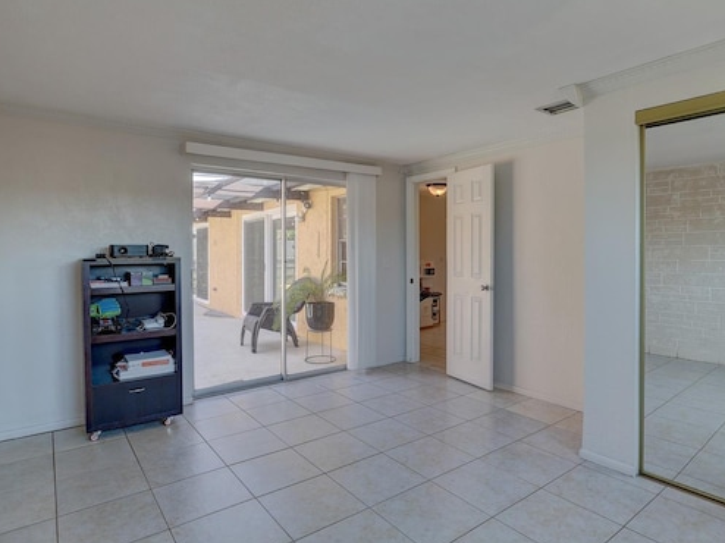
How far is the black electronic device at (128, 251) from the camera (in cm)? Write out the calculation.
Endpoints: (108, 251), (149, 250)
True span ≈ 31.3 cm
Span in the image = √((149 − 108)² + (251 − 250)²) = 41 px
Focal length ≈ 440 px
Depth = focal length × true span / span in the image = 440 × 31.3 / 41 = 335.9 cm
